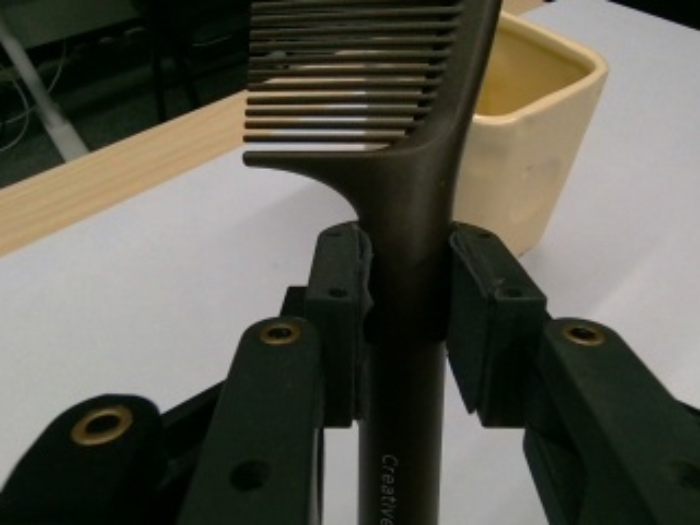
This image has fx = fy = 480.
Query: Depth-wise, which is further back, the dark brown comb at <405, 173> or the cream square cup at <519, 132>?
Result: The cream square cup.
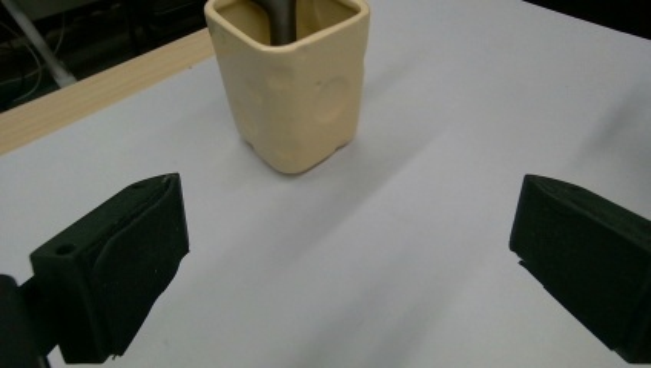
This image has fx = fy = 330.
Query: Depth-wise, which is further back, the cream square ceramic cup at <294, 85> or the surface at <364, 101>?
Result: The surface at <364, 101>.
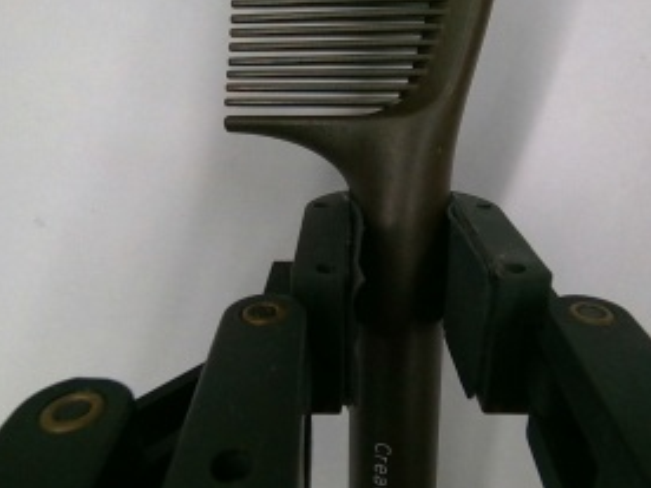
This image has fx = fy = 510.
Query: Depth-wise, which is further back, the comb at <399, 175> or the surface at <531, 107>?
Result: The surface at <531, 107>.
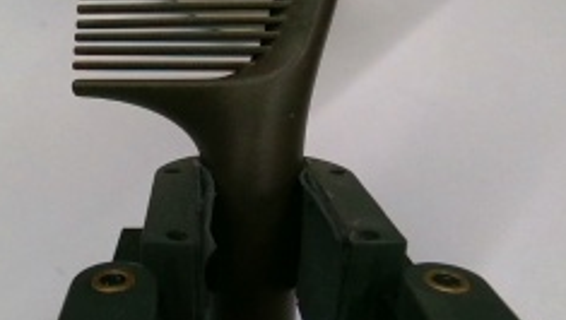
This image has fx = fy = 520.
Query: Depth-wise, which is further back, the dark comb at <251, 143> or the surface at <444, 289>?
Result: The dark comb at <251, 143>.
